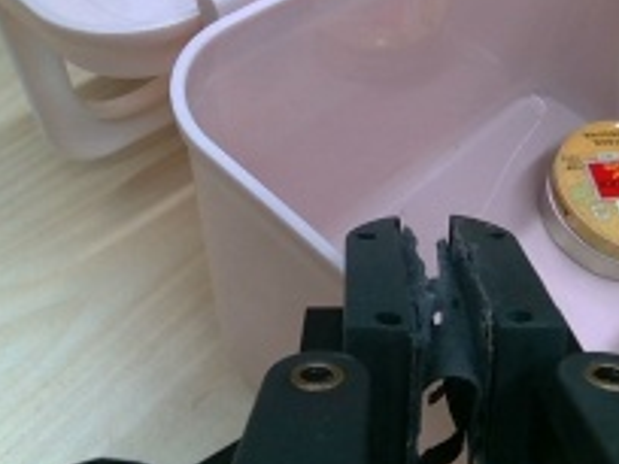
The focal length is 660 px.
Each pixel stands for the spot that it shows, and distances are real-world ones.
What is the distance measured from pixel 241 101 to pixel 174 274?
10.5cm

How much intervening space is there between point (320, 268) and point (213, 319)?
15.0 centimetres

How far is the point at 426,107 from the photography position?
256 millimetres

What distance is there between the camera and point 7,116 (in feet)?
0.970

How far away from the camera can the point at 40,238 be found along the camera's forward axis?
26.3cm

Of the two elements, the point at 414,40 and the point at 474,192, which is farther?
the point at 474,192

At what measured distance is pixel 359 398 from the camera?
0.068 meters

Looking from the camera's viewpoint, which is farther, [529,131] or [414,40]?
[529,131]

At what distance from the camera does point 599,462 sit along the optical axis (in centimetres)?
5.9

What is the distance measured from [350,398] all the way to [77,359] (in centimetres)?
19.0

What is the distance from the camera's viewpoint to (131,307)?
248mm

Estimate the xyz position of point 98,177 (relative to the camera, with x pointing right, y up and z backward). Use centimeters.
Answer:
(-8.6, 2.2, -28.1)

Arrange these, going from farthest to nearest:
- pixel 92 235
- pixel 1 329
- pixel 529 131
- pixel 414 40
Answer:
pixel 529 131, pixel 92 235, pixel 1 329, pixel 414 40

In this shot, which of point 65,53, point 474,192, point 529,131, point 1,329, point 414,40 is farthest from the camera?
point 529,131

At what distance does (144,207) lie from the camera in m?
0.273

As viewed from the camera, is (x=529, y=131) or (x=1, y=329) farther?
(x=529, y=131)

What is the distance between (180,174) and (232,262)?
0.130 meters

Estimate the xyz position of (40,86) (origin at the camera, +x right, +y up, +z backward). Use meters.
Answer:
(-0.090, 0.049, -0.232)

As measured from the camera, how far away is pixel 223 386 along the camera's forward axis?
23.3 centimetres

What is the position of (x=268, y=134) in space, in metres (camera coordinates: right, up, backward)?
(-0.011, 0.028, -0.190)

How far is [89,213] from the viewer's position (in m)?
0.270
